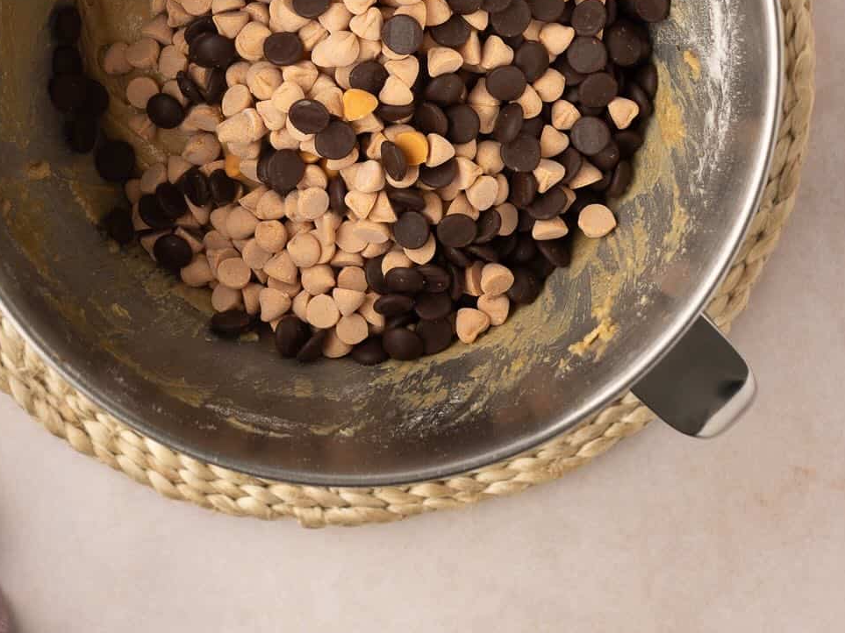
How much extra depth does the stainless steel bowl at (129, 294) have over the bowl handle at (698, 383)? Answer in a sentence. The depth of the stainless steel bowl at (129, 294) exceeds that of the bowl handle at (698, 383) by 75 mm.
So how far away from us is the bowl rim at (726, 238) in this picture? Answer in a sentence. The distance from the camera to the bowl rim at (726, 238) is 467 mm.
I'm wondering how far the stainless steel bowl at (129, 294) is from the bowl rim at (726, 238). Answer in a sentence. The distance from the bowl rim at (726, 238) to the stainless steel bowl at (129, 294) is 179 mm.
